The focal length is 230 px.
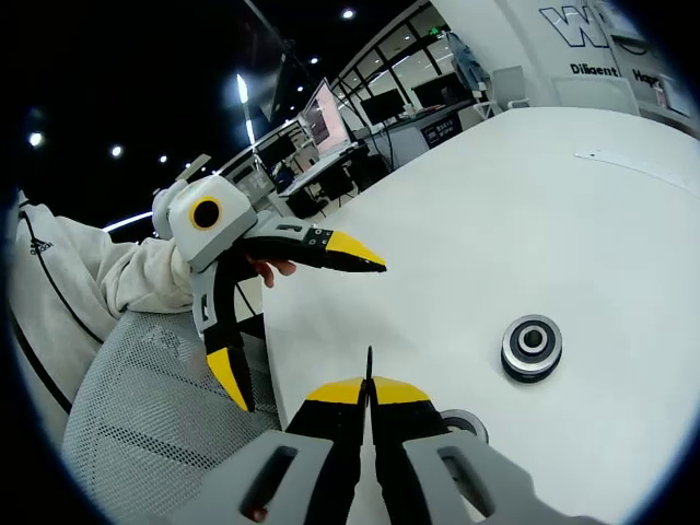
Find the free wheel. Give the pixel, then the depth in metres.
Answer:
(531, 345), 0.110 metres

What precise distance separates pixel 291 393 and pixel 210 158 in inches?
209.01

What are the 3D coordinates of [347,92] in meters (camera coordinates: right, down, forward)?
(-0.257, -3.667, 3.784)

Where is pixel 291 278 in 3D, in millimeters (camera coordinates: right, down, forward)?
(-124, 16, 410)

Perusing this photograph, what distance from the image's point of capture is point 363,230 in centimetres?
40.3

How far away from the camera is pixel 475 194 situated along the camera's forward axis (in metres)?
0.31

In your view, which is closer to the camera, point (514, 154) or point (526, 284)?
point (526, 284)

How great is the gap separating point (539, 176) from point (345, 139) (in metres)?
0.55

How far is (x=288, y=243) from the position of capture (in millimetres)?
184

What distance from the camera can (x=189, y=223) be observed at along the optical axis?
146 mm

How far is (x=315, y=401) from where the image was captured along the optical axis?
0.08 m

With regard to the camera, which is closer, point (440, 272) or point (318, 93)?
point (440, 272)

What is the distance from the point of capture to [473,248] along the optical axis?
229 millimetres

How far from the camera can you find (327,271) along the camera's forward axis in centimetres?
35.6

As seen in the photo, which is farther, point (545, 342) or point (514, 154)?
point (514, 154)

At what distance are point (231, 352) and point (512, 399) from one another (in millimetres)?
190

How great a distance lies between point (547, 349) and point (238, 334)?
0.22 metres

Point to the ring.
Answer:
(368,365)

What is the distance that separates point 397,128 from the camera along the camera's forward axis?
183.2 cm
